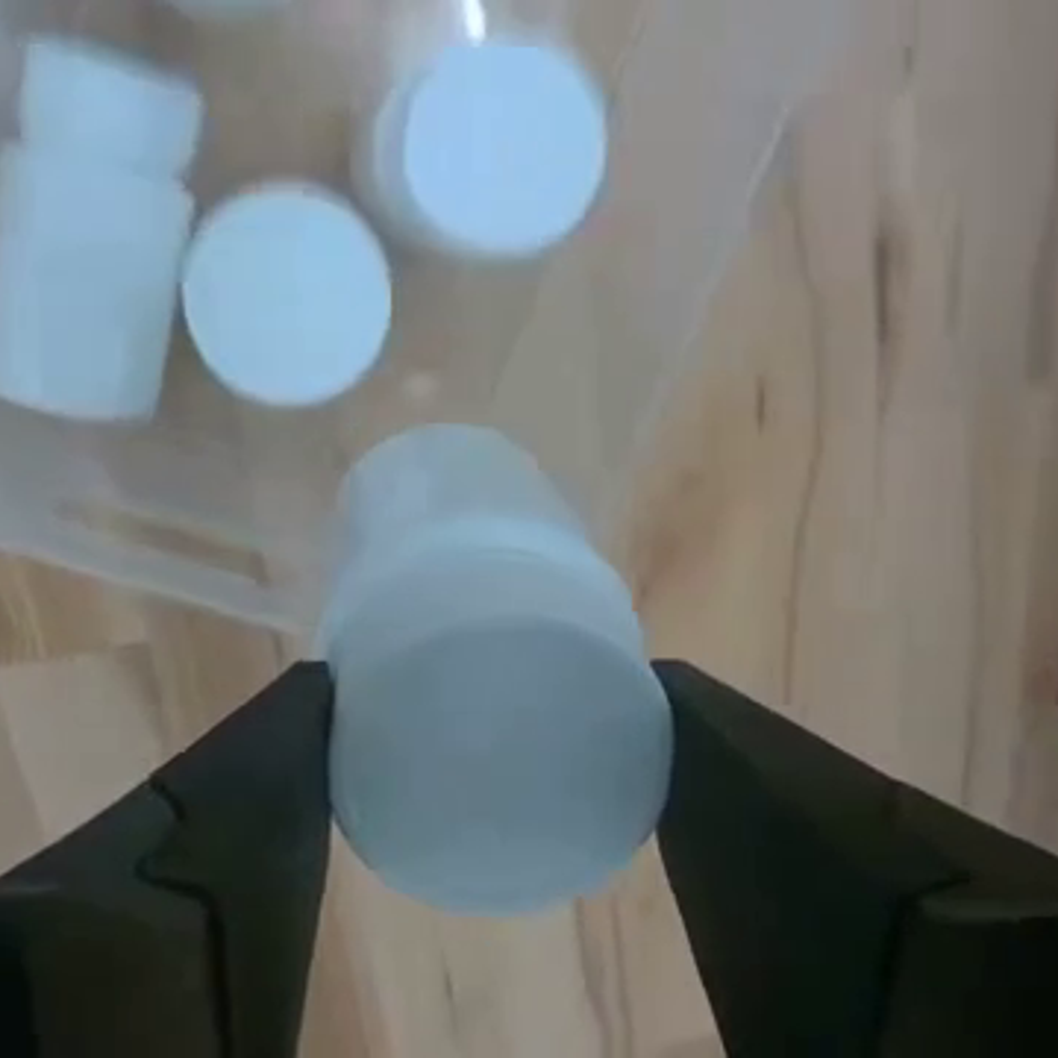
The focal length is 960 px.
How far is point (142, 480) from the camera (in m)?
0.246
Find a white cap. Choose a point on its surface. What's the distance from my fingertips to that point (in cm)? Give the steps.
Where the fingertips would meet: pixel (494, 699), depth ≈ 10.9 cm
White cap: pixel (289, 268), depth ≈ 16.3 cm
Ahead = object depth − fingertip depth = 16.3 − 10.9 = 5.4 cm
Right of the fingertips ≈ -3.0 cm
Down from the fingertips ≈ -6.4 cm
Straight-line distance = √(ahead² + right² + down²) = √(5.4² + (-3.0)² + (-6.4)²) = 8.9 cm
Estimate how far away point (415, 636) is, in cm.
9.3
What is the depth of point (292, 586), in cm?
26.1
